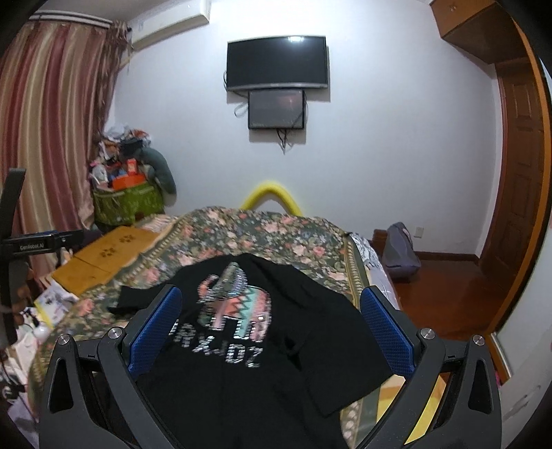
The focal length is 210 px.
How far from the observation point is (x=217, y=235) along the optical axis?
78.7 centimetres

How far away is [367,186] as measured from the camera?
4.766 feet

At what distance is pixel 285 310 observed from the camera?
366 mm

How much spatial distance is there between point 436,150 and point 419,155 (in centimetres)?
17.9

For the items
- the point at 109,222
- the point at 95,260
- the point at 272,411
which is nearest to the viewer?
the point at 272,411

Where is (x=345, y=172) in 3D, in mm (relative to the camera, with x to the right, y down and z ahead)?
(548, -410, 1448)

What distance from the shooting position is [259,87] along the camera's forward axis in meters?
1.269

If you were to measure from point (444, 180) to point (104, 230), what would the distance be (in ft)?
9.628

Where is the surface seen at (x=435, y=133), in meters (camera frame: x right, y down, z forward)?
(1.281, -0.736, 1.158)

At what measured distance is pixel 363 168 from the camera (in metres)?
1.407

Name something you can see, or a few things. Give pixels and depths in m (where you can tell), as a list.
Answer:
- floral bedspread (248, 231): 0.841 m
- black T-shirt (276, 345): 0.302 m
- yellow headboard hoop (270, 188)

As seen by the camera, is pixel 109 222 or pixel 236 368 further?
pixel 109 222

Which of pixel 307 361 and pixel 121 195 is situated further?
pixel 121 195

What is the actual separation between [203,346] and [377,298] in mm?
292

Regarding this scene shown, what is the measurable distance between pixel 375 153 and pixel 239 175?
3.401 feet

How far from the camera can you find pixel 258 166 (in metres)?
1.555

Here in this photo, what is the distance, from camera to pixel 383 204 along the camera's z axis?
1474 millimetres

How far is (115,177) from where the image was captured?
1.412m
